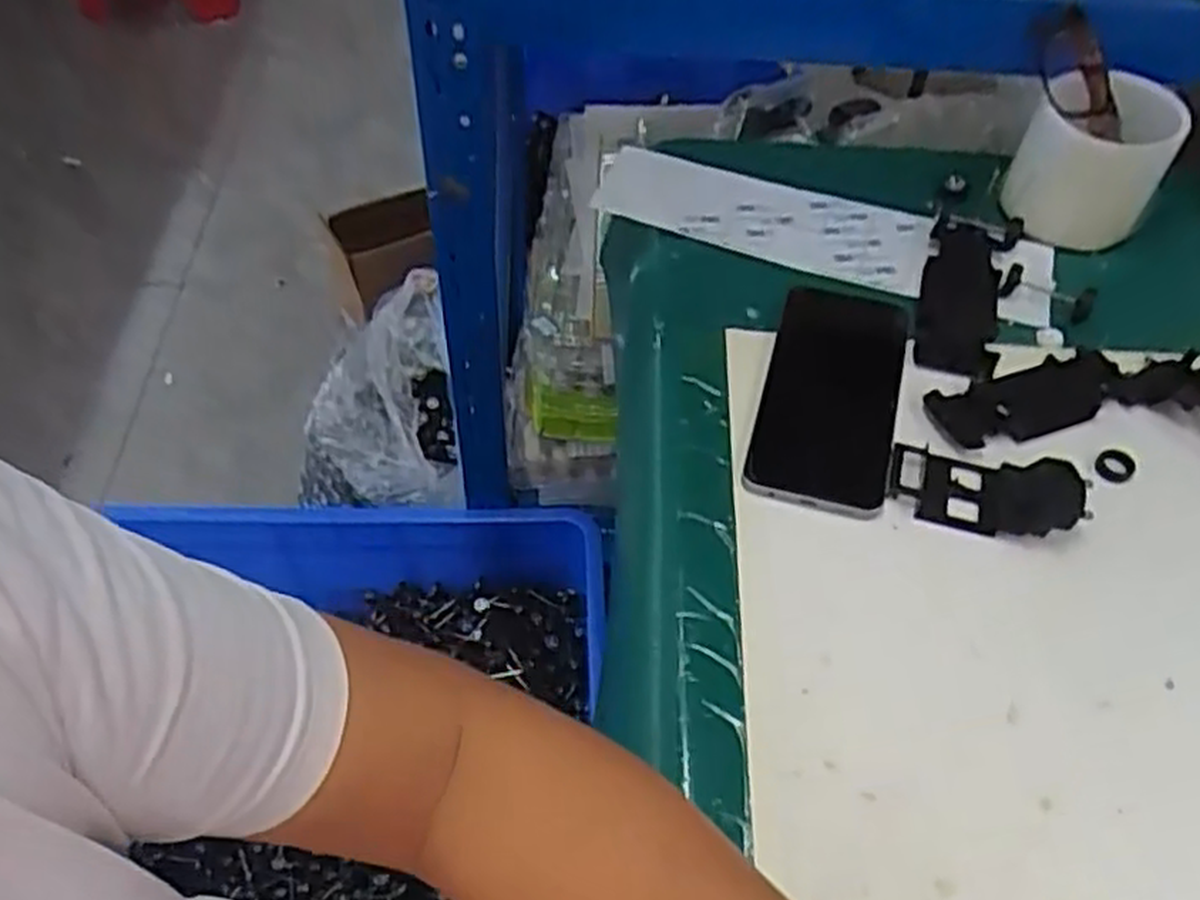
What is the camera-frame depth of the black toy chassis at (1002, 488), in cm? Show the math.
Edges: (888, 486), (1087, 503)
Physical size across the line of sight ≈ 10.4 cm
Size in the image = √((1087 − 888)² + (503 − 486)²) = 200 px
Focal length ≈ 920 px
Depth = focal length × physical size ÷ size in the image = 920 × 10.4 ÷ 200 = 47.8 cm
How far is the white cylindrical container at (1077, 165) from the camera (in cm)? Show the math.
Edges: (1135, 74), (1043, 244)
Physical size across the line of sight ≈ 12.4 cm
Size in the image = √((1135 − 1043)² + (244 − 74)²) = 193 px
Depth = focal length × physical size ÷ size in the image = 920 × 12.4 ÷ 193 = 59.1 cm
